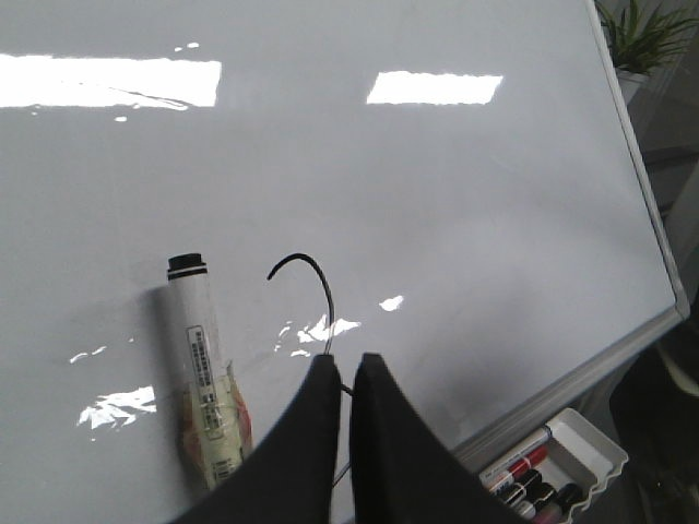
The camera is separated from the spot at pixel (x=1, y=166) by 19.1 centimeters.
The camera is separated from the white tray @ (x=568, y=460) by 54.5 centimeters.
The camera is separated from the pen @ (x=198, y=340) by 20.2 centimeters.
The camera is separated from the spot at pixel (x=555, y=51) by 48.0 centimeters.
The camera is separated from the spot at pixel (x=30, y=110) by 20.0 centimeters.
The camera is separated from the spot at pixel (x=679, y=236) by 57.1 centimeters.
